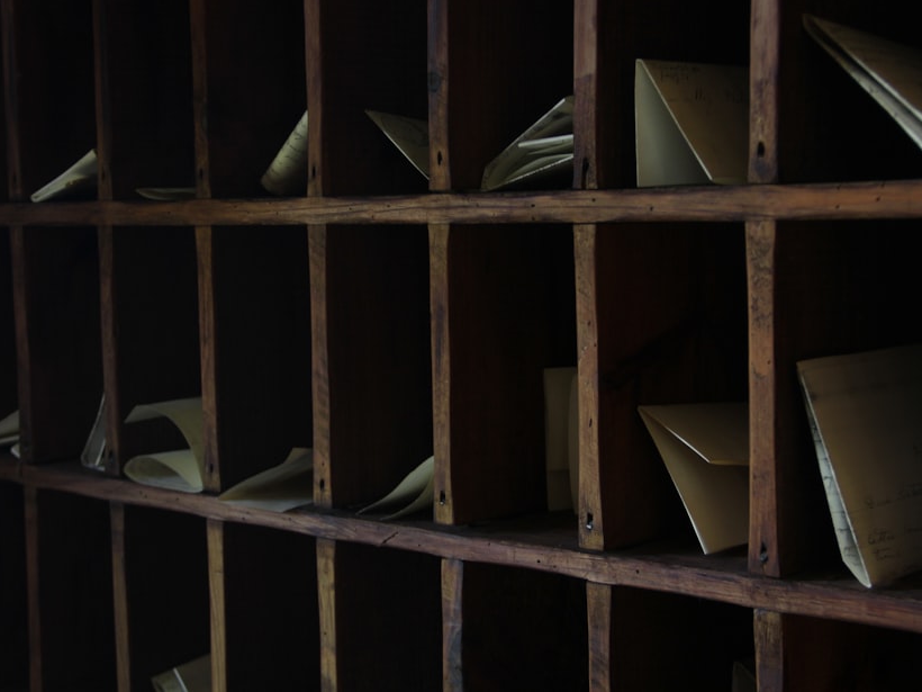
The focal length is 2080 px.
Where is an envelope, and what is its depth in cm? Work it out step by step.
Pixel: (707, 466)
Edge pixels: (686, 404), (733, 545)
Size in the image = √((733 - 686)² + (545 - 404)²) = 149 px
Actual size ≈ 10.6 cm
Distance = focal length · actual size / size in the image = 2080 · 10.6 / 149 = 148.0 cm
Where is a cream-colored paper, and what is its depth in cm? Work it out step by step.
Pixel: (884, 456)
Edge pixels: (877, 350), (895, 577)
Size in the image = √((895 - 877)² + (577 - 350)²) = 228 px
Actual size ≈ 15.4 cm
Distance = focal length · actual size / size in the image = 2080 · 15.4 / 228 = 140.5 cm
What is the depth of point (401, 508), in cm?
167.4
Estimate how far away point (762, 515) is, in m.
1.40
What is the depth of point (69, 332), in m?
1.95
